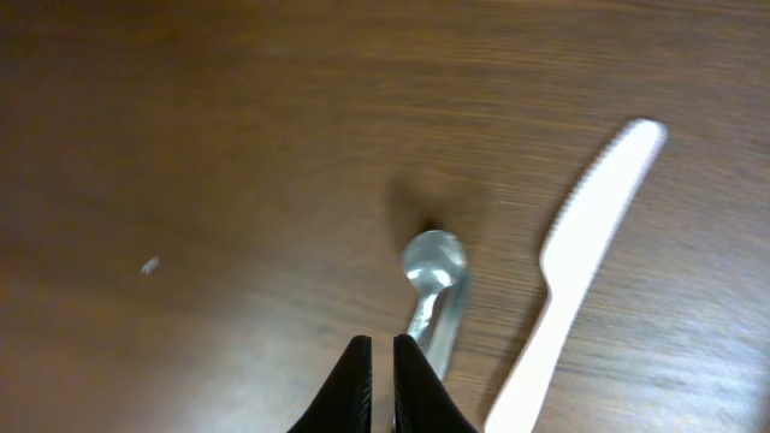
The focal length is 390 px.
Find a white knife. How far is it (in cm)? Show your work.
Position in the image: (584, 227)
Edge pixels: (540, 263), (588, 285)
Size in the image = sqrt((588 - 540)^2 + (285 - 263)^2) = 53 px
Actual size ≈ 2.5 cm
Depth = focal length * actual size / size in the image = 390 * 2.5 / 53 = 18.4 cm
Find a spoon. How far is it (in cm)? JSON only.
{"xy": [434, 262], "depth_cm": 18.6}
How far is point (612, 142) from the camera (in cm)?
16.0
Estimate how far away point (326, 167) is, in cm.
18.5
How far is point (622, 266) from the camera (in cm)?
17.4
